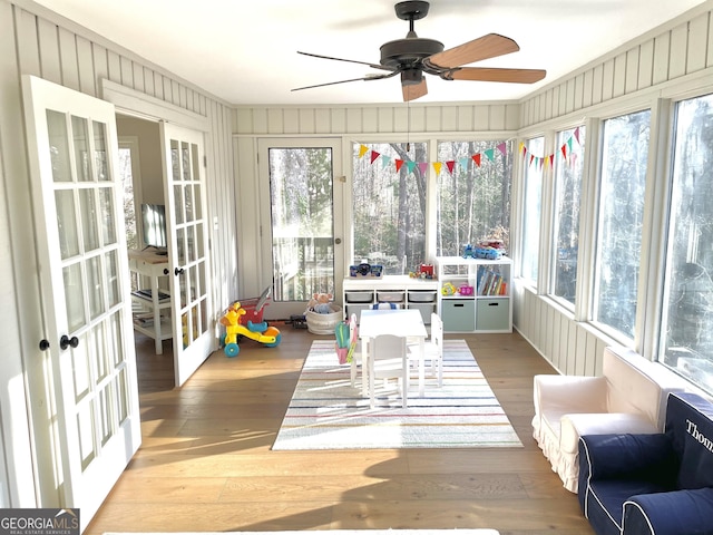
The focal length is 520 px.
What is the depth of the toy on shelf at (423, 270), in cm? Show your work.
Edge pixels: (408, 273), (435, 274)
Real span ≈ 30.2 cm
Span in pixels = √((435 - 408)² + (274 - 273)²) = 27 px
Depth = focal length · real span / span in pixels = 520 · 30.2 / 27 = 581.6 cm
